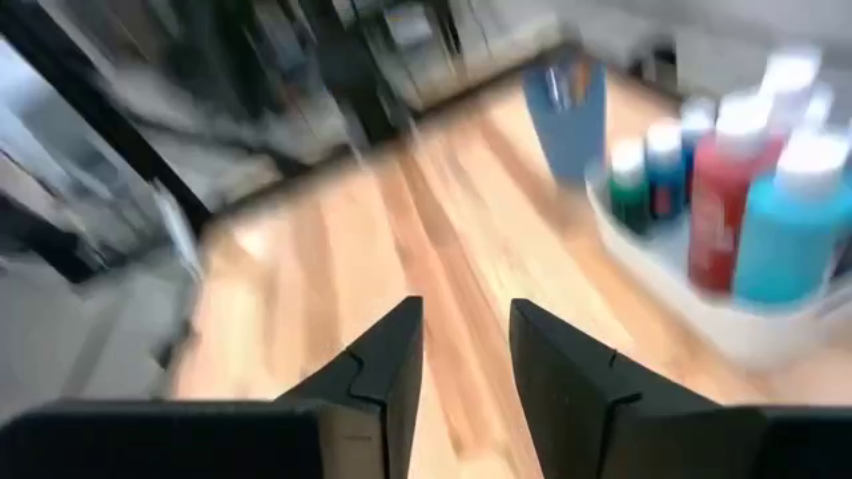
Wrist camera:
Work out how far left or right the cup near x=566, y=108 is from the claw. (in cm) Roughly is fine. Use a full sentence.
Compared with the fingertips, the cup near x=566, y=108 sits off to the side by 13 cm right.
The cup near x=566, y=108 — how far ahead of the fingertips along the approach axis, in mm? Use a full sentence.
Along the gripper's pointing direction, the cup near x=566, y=108 lies ahead of the fingertips by 357 mm.
